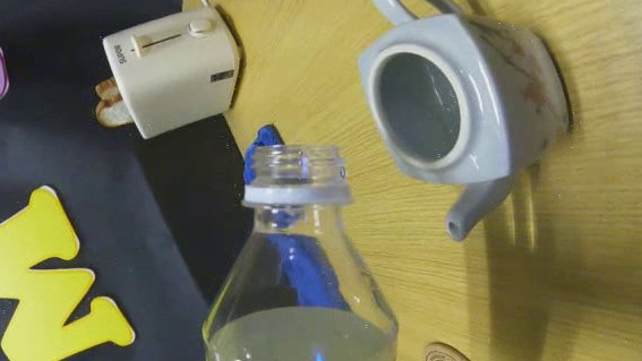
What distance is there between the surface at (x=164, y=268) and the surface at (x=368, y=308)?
56.0 cm
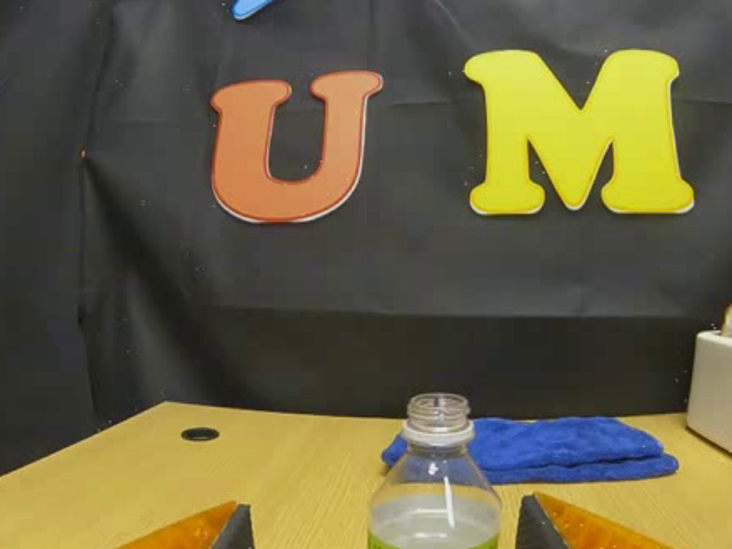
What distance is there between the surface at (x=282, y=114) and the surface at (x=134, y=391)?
59.9 cm
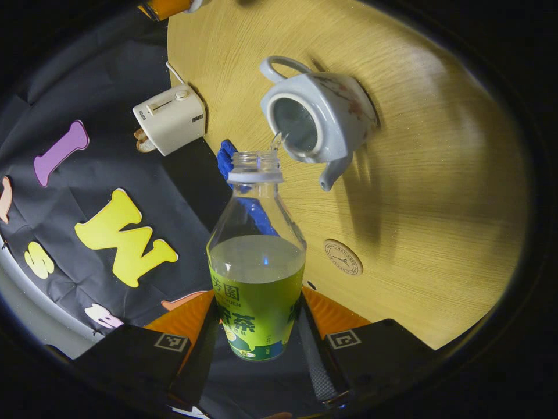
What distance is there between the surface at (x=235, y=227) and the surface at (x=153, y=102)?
41.0 cm
